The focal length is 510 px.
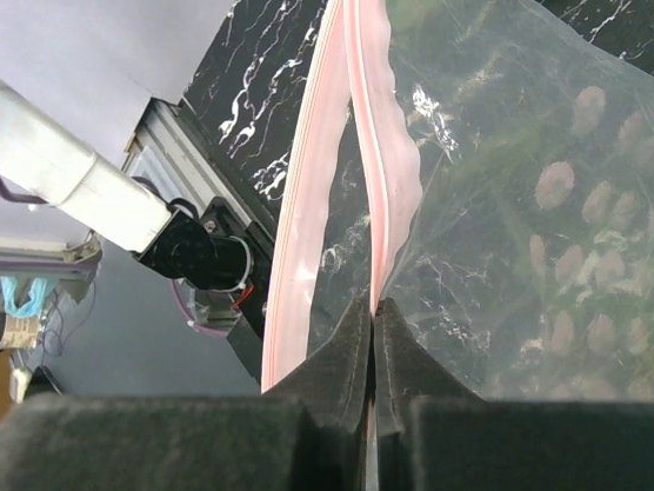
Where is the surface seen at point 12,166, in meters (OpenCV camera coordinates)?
(-0.239, -0.060, 0.413)

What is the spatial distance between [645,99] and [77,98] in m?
0.691

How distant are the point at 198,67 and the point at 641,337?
65.7cm

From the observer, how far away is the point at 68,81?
2.315ft

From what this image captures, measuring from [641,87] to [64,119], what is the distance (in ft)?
2.329

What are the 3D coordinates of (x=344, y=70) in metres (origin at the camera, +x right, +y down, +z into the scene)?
(0.005, -0.050, 0.146)

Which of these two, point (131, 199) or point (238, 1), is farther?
point (238, 1)

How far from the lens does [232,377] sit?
0.619 m

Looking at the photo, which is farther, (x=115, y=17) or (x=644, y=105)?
(x=115, y=17)

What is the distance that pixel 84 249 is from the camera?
2.824 ft

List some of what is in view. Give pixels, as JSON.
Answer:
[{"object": "bag", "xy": [586, 188]}]

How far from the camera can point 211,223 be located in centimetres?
66.9

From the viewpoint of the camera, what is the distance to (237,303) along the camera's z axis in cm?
61.7

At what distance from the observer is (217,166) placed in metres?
0.685

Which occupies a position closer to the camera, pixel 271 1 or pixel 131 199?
pixel 131 199

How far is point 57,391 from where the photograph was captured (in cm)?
87.4

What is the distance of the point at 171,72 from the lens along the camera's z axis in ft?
2.496

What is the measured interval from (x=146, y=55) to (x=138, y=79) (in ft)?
0.122
